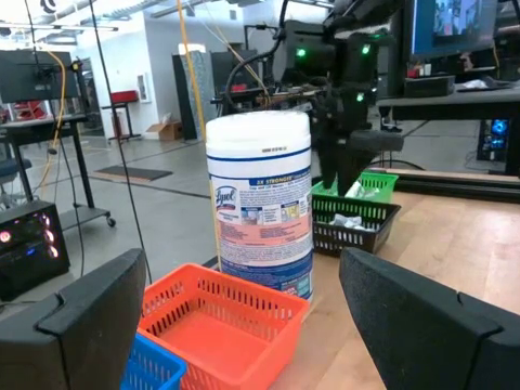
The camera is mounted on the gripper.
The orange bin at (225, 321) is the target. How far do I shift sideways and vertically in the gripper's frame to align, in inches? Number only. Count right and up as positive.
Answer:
[0.3, -7.7]
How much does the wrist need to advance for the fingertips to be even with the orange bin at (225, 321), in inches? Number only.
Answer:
8.4
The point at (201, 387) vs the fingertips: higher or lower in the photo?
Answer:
lower
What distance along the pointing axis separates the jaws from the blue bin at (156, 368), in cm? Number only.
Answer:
11.3
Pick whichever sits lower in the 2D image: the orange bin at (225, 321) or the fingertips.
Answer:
the orange bin at (225, 321)
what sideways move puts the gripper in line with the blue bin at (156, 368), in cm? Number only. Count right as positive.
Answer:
-5.1
